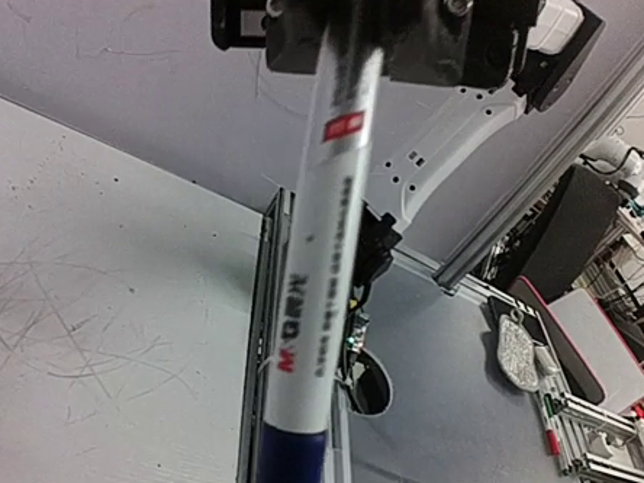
Check if the spot at <621, 173> is closer to camera than the spot at <631, 321>. Answer yes or no. -> Yes
The spot at <511, 405> to the spot at <631, 71>, how far? -> Approx. 52.0 centimeters
Give me the depth of the spot at <569, 322>. -> Approx. 140.5 centimeters
Range to the spot at <514, 38>? -> Approx. 13.0 centimeters
The spot at <631, 71> vs the spot at <344, 212>, which is nearer the lens? -> The spot at <344, 212>
Say the depth of the spot at <511, 405>. -> Approx. 66.8 centimeters
In three-dimensional space, how far apart are the spot at <621, 173> and the spot at <344, 212>? -> Approx. 223.8 centimeters
